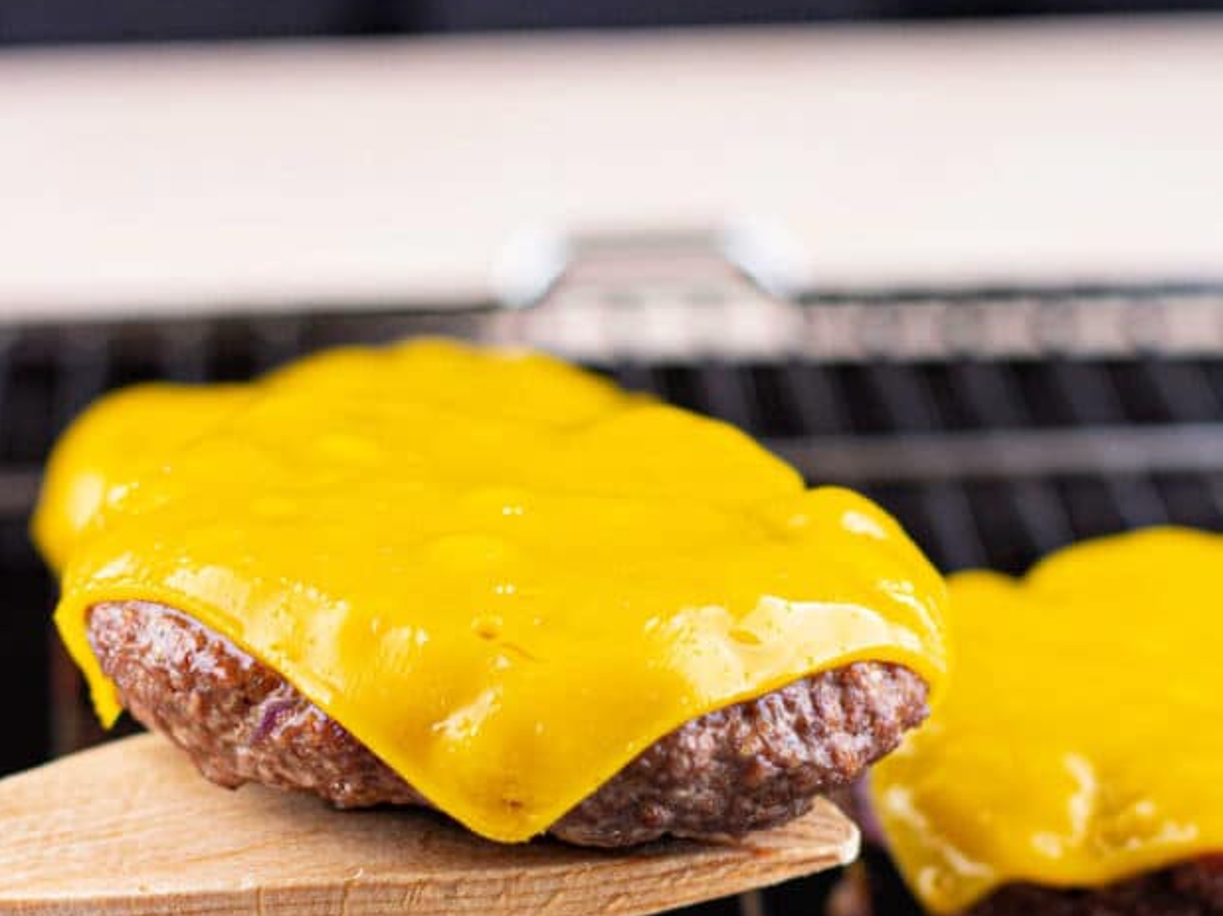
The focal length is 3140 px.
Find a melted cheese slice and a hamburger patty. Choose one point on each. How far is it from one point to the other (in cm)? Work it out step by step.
Melted cheese slice: at (479, 564), depth ≈ 37.2 cm
Hamburger patty: at (622, 810), depth ≈ 37.7 cm
Offset in the image plane ≈ 3.4 cm
Depth offset = 37.7 − 37.2 = 0.5 cm
Total distance = √(offset in the image plane² + depth offset²) = √(3.4² + 0.5²) = 3.4 cm
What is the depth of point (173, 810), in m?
0.401
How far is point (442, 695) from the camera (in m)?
0.367
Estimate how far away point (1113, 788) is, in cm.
42.2
